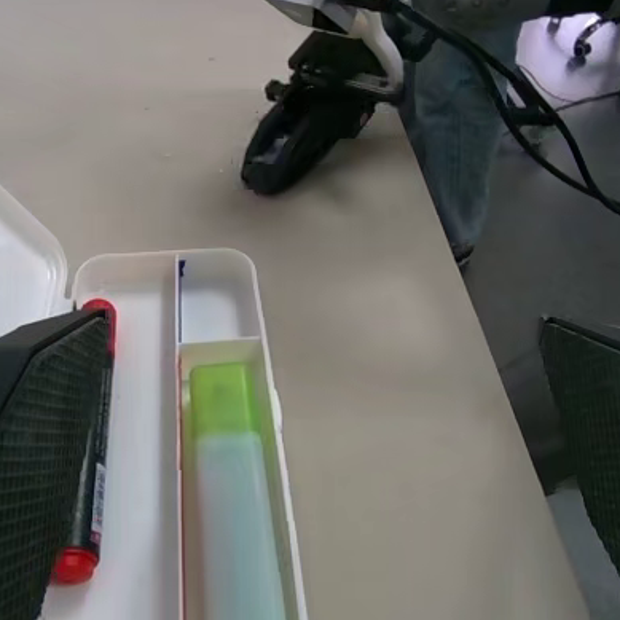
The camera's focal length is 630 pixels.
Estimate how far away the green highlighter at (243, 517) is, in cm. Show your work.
Actual span ≈ 2.3 cm
Opposite edges: (201, 520), (270, 516)
Span in pixels = sqrt((270 - 201)^2 + (520 - 516)^2) = 69 px
Depth = focal length * actual span / span in pixels = 630 * 2.3 / 69 = 21.0 cm
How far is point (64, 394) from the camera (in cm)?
8.2
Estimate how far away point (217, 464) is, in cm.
22.6
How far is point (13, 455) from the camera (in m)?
0.067
